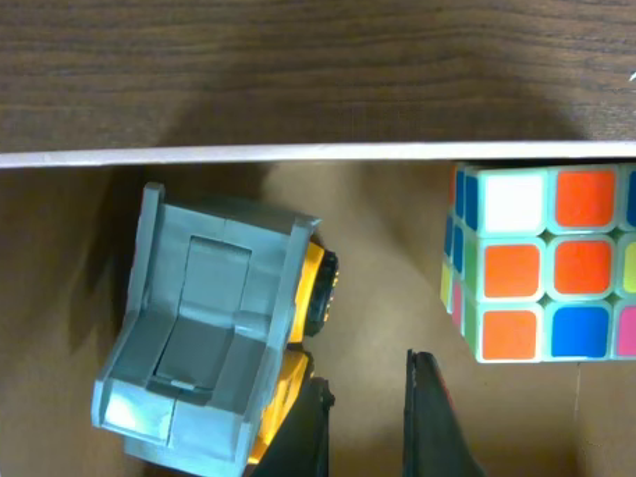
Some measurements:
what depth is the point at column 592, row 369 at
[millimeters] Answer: Roughly 179 millimeters.
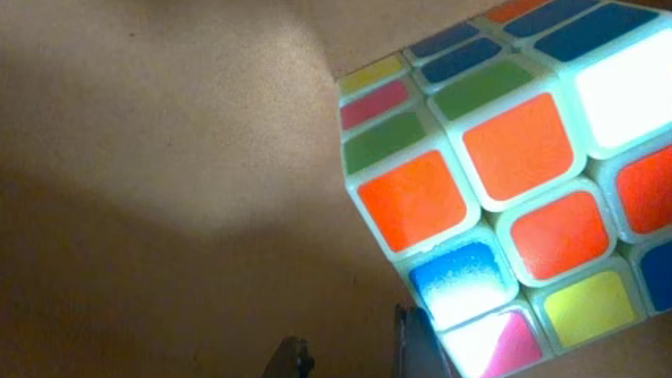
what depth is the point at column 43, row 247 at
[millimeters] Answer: Roughly 156 millimeters.
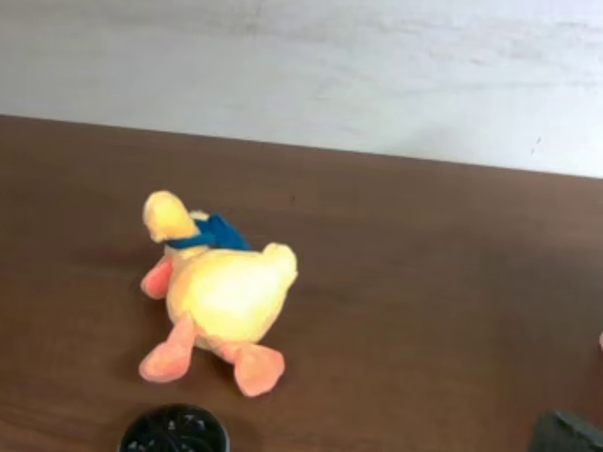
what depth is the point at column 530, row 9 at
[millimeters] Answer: Roughly 531 millimeters.
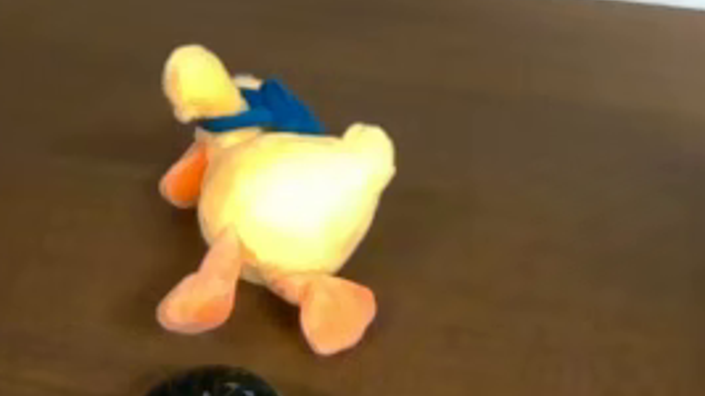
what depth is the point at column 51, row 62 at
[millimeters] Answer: Roughly 498 millimeters.
